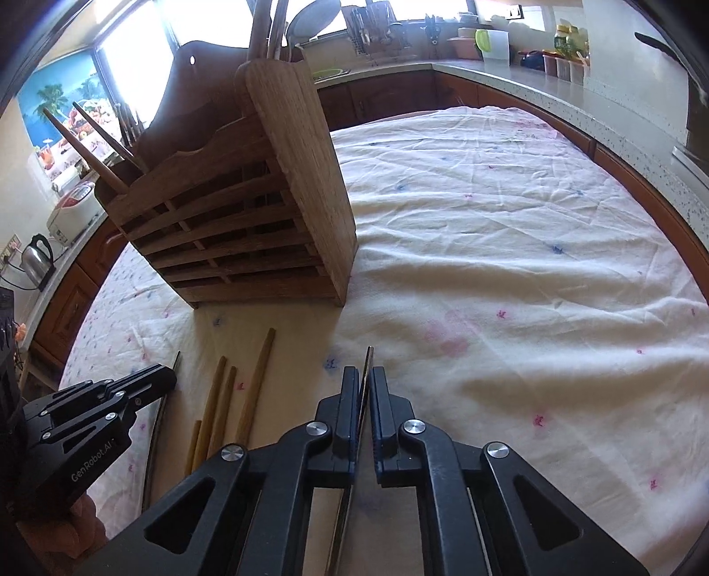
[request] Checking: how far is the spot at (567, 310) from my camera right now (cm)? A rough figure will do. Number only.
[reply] 12
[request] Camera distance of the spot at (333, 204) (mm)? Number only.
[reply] 145
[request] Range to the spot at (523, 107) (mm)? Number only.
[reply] 334
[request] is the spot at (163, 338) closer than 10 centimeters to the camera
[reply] Nope
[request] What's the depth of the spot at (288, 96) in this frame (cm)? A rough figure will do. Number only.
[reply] 9
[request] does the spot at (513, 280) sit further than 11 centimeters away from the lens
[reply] Yep
